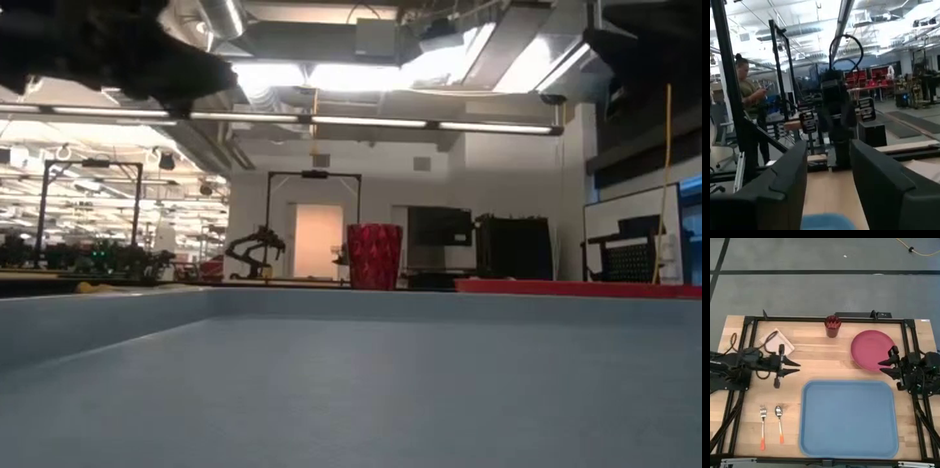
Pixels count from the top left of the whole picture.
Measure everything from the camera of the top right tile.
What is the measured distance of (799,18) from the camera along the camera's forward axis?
499.7 centimetres

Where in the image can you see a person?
[749, 89]

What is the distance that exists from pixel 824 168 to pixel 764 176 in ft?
2.403

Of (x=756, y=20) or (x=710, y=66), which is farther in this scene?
(x=710, y=66)

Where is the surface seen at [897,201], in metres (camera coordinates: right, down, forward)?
(0.021, 0.026, 0.062)

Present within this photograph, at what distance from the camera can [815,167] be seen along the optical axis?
779 mm

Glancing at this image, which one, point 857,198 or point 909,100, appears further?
point 909,100

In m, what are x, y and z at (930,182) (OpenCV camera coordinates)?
(0.032, 0.021, 0.066)

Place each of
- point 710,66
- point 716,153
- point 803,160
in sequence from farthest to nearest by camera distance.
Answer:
point 710,66 → point 716,153 → point 803,160

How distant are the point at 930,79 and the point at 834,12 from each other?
117.04 inches

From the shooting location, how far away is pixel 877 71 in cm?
554.2

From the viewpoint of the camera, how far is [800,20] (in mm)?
5034

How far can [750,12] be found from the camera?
4.372 meters

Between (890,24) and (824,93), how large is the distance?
5.636 metres

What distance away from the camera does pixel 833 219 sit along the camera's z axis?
45.5 centimetres

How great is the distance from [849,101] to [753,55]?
5.161 m

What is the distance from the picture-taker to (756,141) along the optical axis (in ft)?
2.620

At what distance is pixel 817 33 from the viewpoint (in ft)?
17.343
